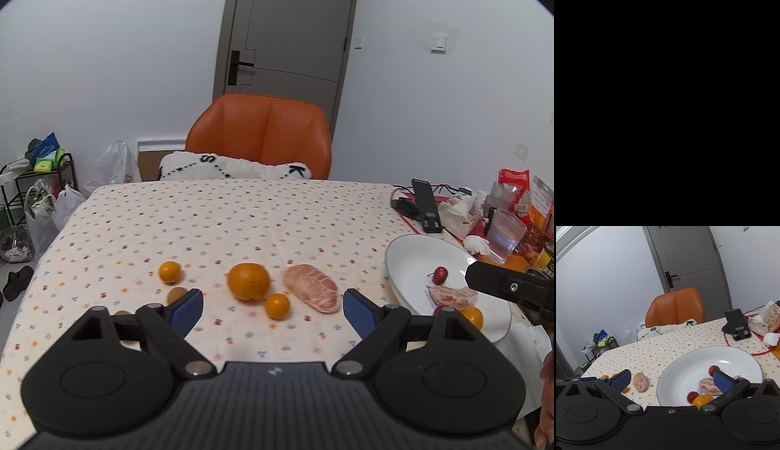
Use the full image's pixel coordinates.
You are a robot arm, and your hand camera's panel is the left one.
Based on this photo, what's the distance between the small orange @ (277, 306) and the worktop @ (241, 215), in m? 0.20 m.
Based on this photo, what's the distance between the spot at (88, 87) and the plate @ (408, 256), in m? 1.86 m.
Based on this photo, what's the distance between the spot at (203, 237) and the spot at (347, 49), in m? 1.81 m.
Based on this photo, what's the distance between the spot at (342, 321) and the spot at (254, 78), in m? 1.62 m.
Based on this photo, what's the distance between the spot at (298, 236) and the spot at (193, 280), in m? 0.17 m.
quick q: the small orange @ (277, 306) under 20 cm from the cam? No.
